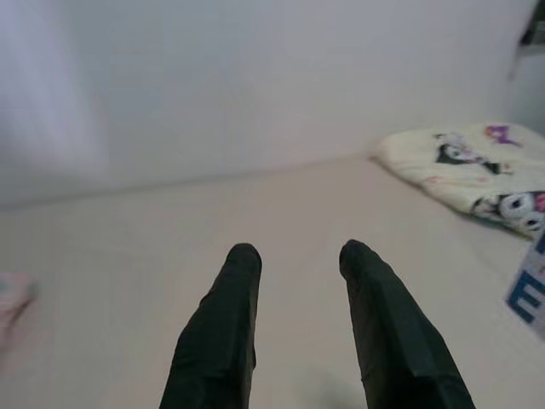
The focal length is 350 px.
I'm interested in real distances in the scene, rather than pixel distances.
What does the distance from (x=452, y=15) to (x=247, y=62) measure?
23.55 inches

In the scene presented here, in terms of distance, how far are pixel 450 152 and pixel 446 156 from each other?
0.029 meters

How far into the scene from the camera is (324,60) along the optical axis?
918 mm

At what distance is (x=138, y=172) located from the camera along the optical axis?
3.028 ft

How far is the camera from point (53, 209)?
0.870 m

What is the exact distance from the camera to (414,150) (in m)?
1.021

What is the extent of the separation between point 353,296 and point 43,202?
1010mm

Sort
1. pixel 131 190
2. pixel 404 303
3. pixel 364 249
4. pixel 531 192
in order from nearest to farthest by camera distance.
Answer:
1. pixel 404 303
2. pixel 364 249
3. pixel 531 192
4. pixel 131 190

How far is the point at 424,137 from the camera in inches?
42.05

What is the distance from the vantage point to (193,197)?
2.984 ft

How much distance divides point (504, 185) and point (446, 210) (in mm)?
175

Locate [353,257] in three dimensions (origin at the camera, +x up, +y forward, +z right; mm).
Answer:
(-15, 96, 22)

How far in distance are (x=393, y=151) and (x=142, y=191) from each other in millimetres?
725

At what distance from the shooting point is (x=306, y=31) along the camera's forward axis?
871 millimetres

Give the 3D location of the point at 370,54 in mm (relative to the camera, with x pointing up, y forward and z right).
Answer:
(413, 949, 265)

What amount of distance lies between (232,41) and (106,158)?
43.1 centimetres

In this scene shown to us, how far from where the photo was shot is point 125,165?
0.905 meters

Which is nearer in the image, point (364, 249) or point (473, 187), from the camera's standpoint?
point (364, 249)

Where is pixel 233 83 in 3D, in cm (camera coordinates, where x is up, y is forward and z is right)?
(30.8, 87.9, -10.3)

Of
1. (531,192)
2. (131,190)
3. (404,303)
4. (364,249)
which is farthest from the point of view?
(131,190)

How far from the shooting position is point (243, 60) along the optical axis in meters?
0.861

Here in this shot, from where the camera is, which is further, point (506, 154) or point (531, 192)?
point (506, 154)
